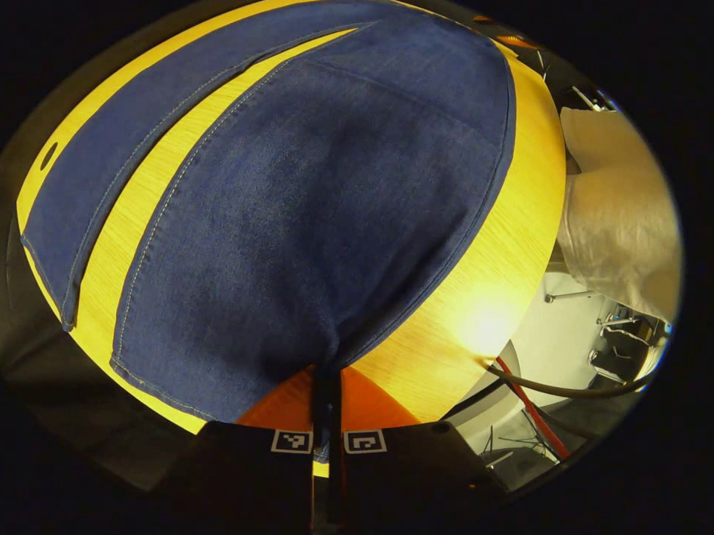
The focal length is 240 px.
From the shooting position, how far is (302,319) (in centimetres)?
11.5

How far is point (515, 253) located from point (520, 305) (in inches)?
1.73

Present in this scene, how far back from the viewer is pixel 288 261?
0.113 meters

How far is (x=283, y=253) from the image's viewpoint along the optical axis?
0.370 ft

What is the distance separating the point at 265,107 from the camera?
0.351 feet

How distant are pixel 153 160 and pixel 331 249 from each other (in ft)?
0.480

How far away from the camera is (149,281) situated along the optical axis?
102 mm

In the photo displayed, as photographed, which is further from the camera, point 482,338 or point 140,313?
point 482,338

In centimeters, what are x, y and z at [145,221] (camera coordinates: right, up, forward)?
(-13.3, 3.5, 10.5)

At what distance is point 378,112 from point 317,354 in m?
0.163

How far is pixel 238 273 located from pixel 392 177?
0.099m

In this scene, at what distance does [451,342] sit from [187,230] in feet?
0.573

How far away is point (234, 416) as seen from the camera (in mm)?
109

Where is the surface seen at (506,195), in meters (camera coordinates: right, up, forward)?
(0.108, 0.057, 0.137)

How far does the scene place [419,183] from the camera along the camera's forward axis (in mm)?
121

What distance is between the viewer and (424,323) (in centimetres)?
13.2

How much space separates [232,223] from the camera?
109mm

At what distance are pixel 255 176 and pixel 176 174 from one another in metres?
0.057

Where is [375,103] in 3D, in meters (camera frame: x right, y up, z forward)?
(0.016, 0.116, 0.115)
